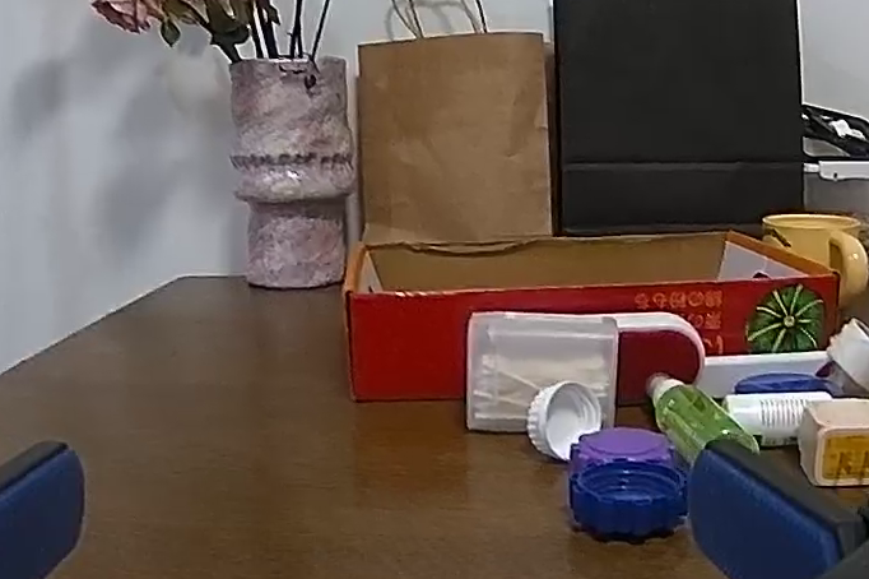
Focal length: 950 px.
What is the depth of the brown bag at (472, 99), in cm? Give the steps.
Physical size ≈ 20.8 cm
Edges: (357, 104), (547, 97)
Size in pixels = √((547 - 357)² + (104 - 97)²) = 190 px
Depth = focal length × physical size / size in pixels = 950 × 20.8 / 190 = 104.0 cm
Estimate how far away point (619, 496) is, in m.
0.383
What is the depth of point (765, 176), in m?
0.912
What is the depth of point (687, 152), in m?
0.923
